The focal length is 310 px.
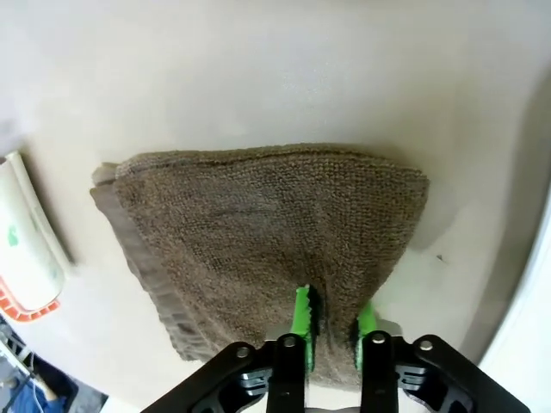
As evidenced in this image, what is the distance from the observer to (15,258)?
0.153m

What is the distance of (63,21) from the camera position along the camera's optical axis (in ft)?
0.361

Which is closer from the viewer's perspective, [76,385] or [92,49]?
[92,49]

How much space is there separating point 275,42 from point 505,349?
210mm

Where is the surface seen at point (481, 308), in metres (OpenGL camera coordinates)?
(0.110, -0.048, -0.133)

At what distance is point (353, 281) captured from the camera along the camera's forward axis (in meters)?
0.127

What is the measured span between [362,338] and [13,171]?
0.223 metres

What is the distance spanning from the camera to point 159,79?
118mm

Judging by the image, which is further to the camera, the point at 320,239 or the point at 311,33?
the point at 320,239

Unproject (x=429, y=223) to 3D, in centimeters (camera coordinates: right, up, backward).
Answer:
(6.5, -0.3, -11.9)

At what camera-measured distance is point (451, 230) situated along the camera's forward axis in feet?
0.386

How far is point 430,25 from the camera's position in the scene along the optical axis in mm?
81

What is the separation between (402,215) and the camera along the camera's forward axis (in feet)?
0.370

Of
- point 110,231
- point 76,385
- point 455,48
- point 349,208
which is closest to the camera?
point 455,48

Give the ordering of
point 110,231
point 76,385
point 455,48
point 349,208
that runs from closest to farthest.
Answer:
point 455,48, point 349,208, point 110,231, point 76,385

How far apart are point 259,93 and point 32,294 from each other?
19.5 centimetres

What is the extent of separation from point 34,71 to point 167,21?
0.098 meters

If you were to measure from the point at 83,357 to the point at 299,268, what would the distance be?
38.3cm

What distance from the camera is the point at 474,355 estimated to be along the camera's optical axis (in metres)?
0.153

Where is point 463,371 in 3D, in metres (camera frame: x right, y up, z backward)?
(0.058, -0.047, -0.074)

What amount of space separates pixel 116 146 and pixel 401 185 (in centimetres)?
13.1

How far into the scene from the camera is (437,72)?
3.51 inches
